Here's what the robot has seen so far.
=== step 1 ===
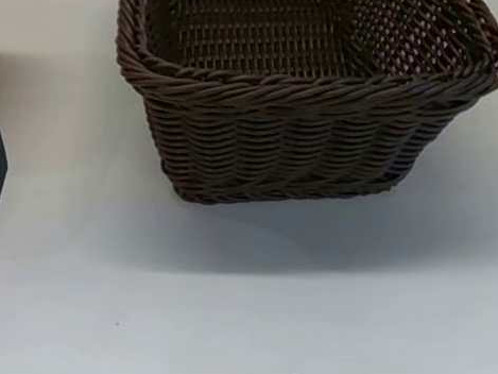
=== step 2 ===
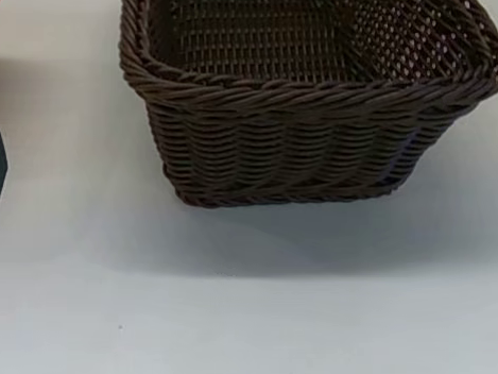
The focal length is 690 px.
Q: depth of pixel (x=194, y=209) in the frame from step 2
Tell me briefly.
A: The camera is 39.0cm from pixel (x=194, y=209) in the frame from step 2.
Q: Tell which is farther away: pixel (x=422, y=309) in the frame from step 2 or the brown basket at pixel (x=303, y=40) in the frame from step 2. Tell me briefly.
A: The brown basket at pixel (x=303, y=40) in the frame from step 2 lies farther out.
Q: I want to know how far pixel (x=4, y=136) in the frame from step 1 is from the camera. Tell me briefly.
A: Depth: 42.6cm.
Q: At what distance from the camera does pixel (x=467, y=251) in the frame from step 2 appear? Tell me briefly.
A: Around 37.5cm.
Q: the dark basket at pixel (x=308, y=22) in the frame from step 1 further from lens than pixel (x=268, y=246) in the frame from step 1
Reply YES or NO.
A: YES.
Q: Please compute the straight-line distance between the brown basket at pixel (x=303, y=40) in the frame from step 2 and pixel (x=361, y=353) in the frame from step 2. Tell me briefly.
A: Roughly 28.2cm.
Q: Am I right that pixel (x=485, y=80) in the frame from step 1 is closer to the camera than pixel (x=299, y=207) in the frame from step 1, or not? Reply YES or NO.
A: YES.
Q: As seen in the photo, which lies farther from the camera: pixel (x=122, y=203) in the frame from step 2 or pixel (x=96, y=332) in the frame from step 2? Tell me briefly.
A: Pixel (x=122, y=203) in the frame from step 2 is the farther one.
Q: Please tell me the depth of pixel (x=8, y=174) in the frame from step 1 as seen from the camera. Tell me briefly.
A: It's 40.1cm away.
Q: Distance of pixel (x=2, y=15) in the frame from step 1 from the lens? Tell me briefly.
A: Looks like 54.5cm.
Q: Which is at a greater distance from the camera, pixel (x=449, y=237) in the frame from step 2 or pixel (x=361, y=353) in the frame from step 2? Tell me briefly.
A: Looks like pixel (x=449, y=237) in the frame from step 2.
